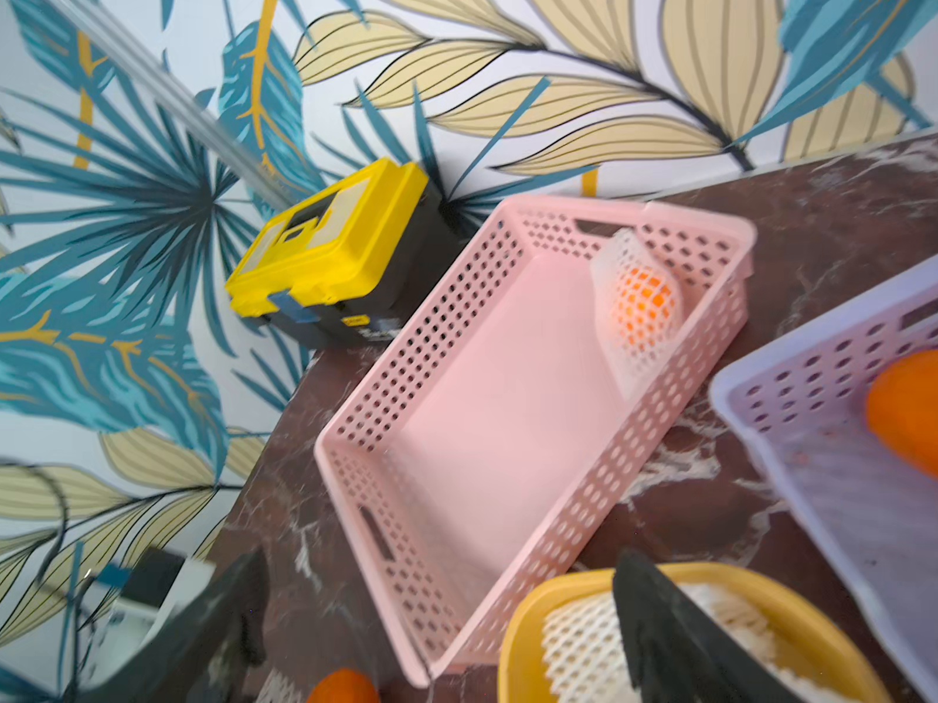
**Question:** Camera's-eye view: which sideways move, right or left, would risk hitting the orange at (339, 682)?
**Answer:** left

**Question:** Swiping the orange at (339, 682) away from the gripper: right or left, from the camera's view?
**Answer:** left

